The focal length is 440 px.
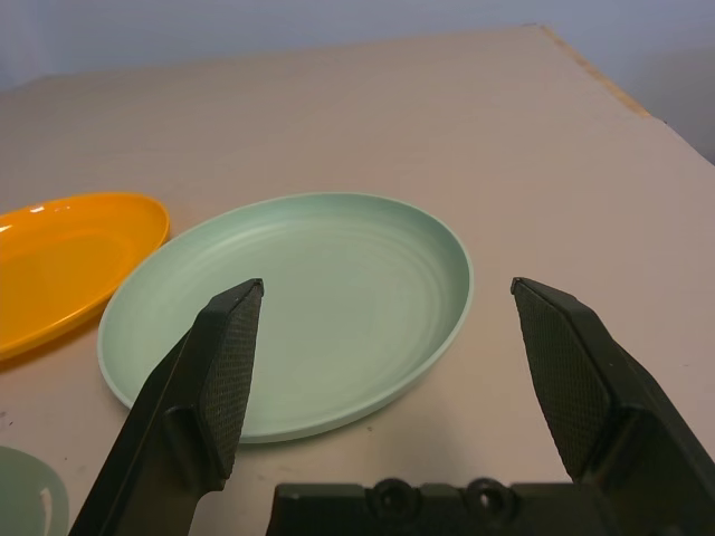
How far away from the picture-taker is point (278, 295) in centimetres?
26.4

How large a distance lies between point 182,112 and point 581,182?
507 mm

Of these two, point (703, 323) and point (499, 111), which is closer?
point (703, 323)

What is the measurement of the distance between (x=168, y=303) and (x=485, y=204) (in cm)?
22.6

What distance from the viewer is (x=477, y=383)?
0.202 meters

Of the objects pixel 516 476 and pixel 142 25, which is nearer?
pixel 516 476

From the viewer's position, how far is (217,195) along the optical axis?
0.382 metres

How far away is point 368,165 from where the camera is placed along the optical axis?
0.402 meters

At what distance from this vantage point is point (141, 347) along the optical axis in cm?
22.4

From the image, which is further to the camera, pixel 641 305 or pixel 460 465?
pixel 641 305

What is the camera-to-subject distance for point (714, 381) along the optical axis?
189 millimetres

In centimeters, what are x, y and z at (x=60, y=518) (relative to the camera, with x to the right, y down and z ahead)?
(-11.4, 9.9, 17.1)

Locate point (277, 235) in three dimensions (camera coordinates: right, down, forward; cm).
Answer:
(-5.4, -2.3, 31.9)

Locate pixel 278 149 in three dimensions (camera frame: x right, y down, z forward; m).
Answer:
(-0.076, -0.123, 0.457)

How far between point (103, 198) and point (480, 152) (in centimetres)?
33.0

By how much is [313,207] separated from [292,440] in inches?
7.31

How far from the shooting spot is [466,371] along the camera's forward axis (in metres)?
0.208

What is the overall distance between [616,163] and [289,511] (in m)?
0.387

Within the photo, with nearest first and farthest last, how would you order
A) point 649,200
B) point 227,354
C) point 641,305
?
1. point 227,354
2. point 641,305
3. point 649,200

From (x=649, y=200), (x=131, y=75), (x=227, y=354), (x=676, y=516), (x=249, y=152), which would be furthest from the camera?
(x=131, y=75)

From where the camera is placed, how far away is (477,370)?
0.684 ft

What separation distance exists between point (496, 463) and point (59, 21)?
3.435 feet

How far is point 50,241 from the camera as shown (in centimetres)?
34.0
